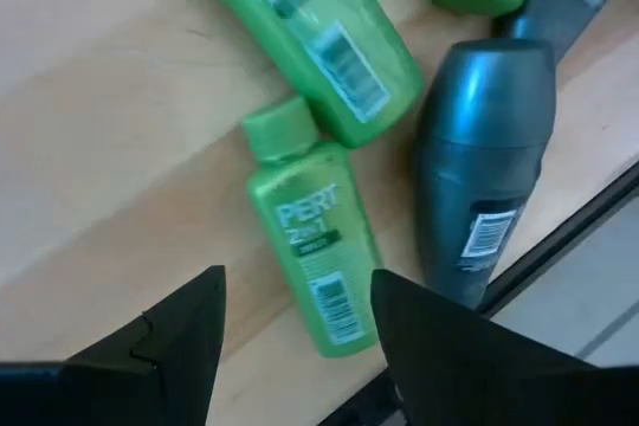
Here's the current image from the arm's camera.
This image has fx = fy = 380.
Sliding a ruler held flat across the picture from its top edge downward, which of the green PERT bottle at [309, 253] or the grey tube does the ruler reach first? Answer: the grey tube
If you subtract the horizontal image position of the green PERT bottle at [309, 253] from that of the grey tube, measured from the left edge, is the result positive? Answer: yes
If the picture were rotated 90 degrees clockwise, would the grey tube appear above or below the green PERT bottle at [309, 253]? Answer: below
